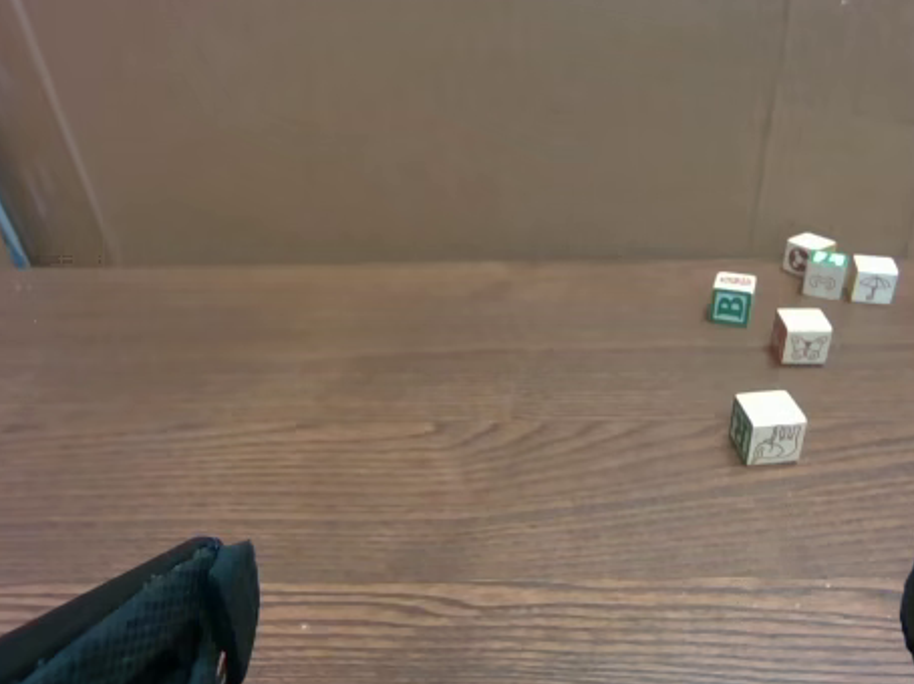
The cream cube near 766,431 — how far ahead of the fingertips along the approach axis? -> 22.2 cm
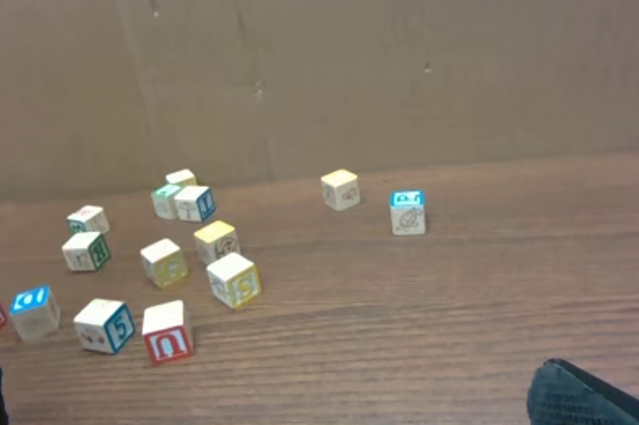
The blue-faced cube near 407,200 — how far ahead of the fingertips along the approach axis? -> 36.2 cm
